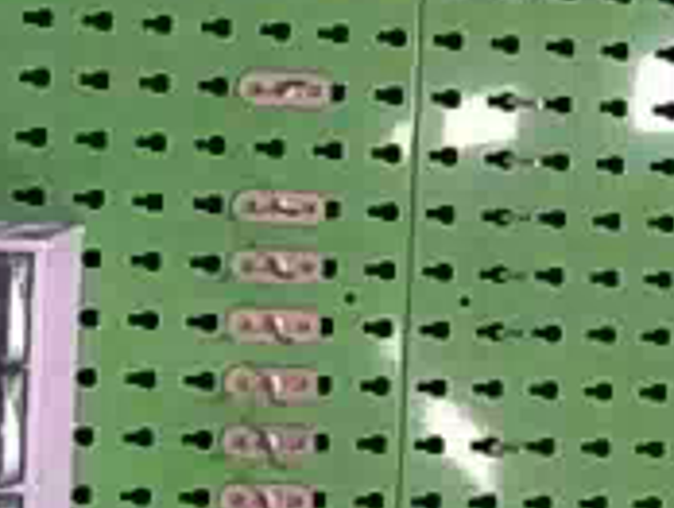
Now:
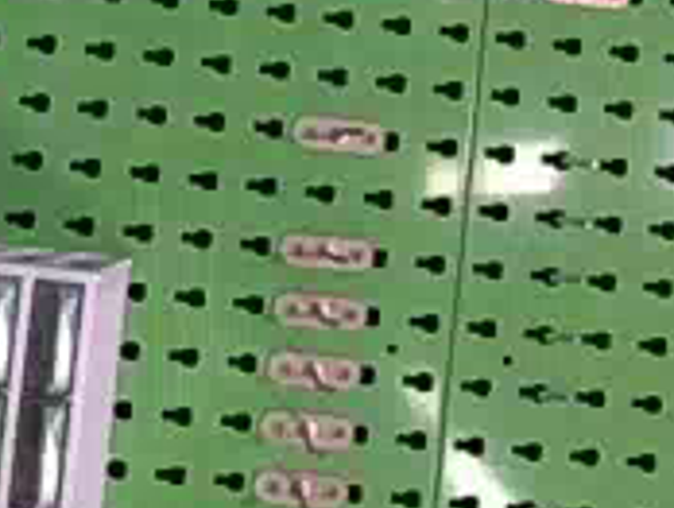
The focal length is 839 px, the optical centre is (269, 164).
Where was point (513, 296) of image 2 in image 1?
[466, 239]
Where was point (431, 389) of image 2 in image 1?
[391, 335]
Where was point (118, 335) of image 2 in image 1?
[75, 303]
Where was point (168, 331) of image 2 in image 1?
[126, 295]
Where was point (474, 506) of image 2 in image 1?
[439, 446]
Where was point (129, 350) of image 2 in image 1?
[88, 317]
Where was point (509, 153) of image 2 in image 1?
[455, 97]
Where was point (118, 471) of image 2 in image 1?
[85, 437]
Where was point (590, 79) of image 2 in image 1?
[531, 19]
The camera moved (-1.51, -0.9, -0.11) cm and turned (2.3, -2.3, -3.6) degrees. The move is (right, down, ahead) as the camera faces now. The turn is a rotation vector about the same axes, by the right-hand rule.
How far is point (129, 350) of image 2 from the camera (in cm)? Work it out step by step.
Same point in image 1: (88, 317)
Lens distortion: small
With the camera's turn undone = (88, 317) rotated by (-2.3, 2.3, 3.6) degrees = (111, 340)
Disparity in x = 111 - 129 = -18 px
Pixels from centre = 111 - 269 = -158 px
Depth = (focal length × move right - pixels from centre × move ahead) / disparity = (839 × (-1.51) - (-158) × (-0.11)) / (-18) = (-1266.89 - 17.38) / (-18) = -1284.27 / (-18) = 71.3 cm
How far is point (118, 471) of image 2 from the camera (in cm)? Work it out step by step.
Same point in image 1: (85, 437)
Lens distortion: small
With the camera's turn undone = (85, 437) rotated by (-2.3, 2.3, 3.6) degrees = (100, 461)
Disparity in x = 100 - 118 = -18 px
Pixels from centre = 100 - 269 = -169 px
Depth = (focal length × move right - pixels from centre × move ahead) / disparity = (839 × (-1.51) - (-169) × (-0.11)) / (-18) = (-1266.89 - 18.59) / (-18) = -1285.48 / (-18) = 71.4 cm
